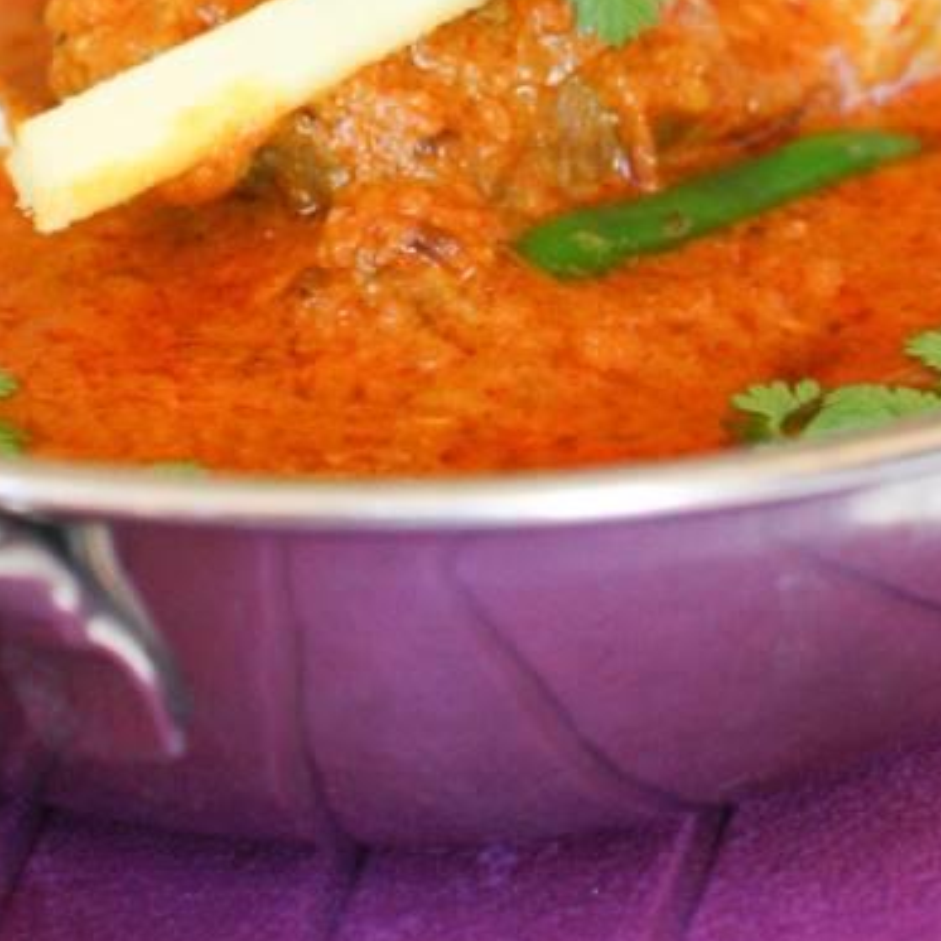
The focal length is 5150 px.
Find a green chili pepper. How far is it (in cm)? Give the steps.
Position in the image: (705, 203)
Edges: (520, 256), (914, 137)
Size in pixels = sqrt((914 - 520)^2 + (256 - 137)^2) = 412 px
Actual size ≈ 3.1 cm
Distance = focal length * actual size / size in pixels = 5150 * 3.1 / 412 = 38.8 cm
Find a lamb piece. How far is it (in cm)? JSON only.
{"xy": [533, 54], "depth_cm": 38.0}
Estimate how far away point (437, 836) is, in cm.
33.5
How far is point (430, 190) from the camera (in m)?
0.371
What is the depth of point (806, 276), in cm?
37.3
